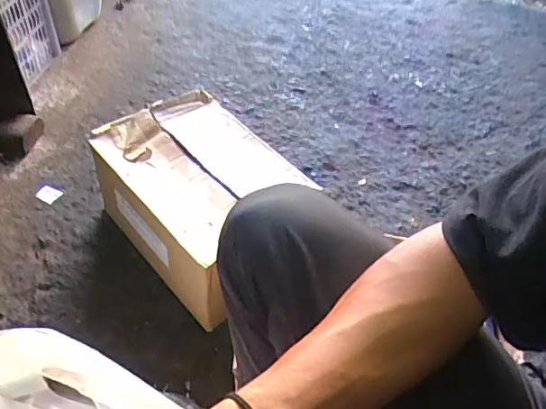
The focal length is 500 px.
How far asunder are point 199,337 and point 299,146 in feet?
1.688

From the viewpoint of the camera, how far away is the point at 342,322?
0.326 metres

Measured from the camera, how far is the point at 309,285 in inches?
14.87

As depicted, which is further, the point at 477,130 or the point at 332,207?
the point at 477,130

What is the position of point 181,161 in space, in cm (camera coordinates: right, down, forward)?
(-15.0, -7.0, 82.6)

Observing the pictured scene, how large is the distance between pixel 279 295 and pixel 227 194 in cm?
42.8

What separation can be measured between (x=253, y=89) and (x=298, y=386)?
1.030m

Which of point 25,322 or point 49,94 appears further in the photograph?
point 49,94

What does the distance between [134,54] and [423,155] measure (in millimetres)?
714

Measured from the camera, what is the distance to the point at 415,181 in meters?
1.084

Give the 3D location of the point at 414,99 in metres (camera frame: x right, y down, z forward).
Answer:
(0.364, -0.269, 1.289)

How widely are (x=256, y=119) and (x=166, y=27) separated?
0.354m

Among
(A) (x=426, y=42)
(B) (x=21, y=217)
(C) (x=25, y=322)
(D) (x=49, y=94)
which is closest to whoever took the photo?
(C) (x=25, y=322)

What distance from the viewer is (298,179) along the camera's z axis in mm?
848

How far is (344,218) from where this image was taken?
0.424m

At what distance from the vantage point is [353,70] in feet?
4.448

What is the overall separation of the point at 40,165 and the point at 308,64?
2.290ft

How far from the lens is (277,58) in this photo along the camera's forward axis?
1.320 metres

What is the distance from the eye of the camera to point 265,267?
15.13 inches

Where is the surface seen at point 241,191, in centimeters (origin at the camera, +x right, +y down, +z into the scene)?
(-5.6, -2.3, 88.4)

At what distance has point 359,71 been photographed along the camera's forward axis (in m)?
1.332

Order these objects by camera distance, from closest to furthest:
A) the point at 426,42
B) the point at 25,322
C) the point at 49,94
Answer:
1. the point at 25,322
2. the point at 49,94
3. the point at 426,42

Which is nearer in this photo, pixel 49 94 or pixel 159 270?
pixel 159 270
